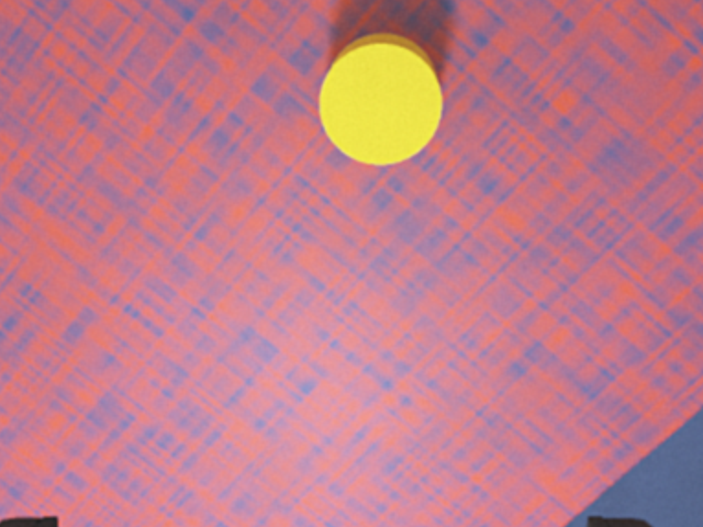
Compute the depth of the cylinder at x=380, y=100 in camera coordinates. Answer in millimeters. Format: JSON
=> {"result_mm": 384}
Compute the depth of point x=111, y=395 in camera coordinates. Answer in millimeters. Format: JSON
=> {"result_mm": 478}
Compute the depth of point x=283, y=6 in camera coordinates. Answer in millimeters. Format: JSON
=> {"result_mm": 408}
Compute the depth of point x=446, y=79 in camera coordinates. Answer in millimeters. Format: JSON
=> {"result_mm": 416}
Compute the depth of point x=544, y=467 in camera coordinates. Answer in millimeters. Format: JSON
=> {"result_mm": 478}
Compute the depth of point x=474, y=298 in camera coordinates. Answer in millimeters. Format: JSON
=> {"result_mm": 450}
